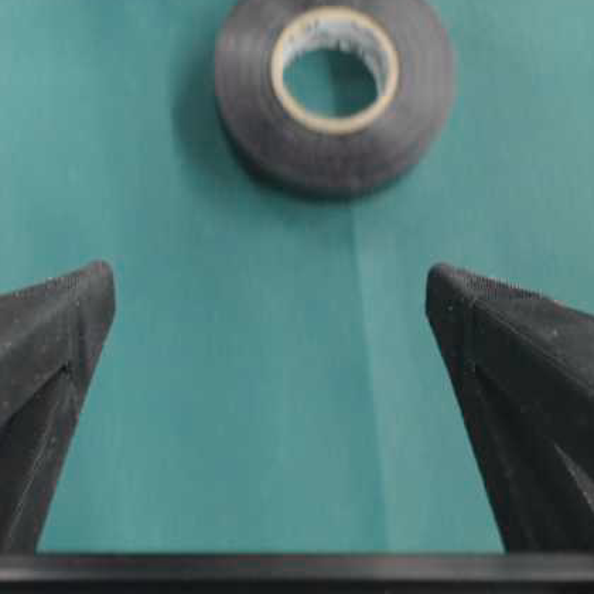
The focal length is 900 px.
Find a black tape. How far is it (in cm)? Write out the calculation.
Position in the image: (311, 161)
Edges: (215, 78), (453, 78)
Span in pixels = 453 - 215 = 238 px
Real span ~ 6.9 cm
Distance = focal length * real span / span in pixels = 900 * 6.9 / 238 = 26.1 cm
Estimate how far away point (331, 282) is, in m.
0.266
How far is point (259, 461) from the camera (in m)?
0.253
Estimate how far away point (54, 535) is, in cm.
24.7
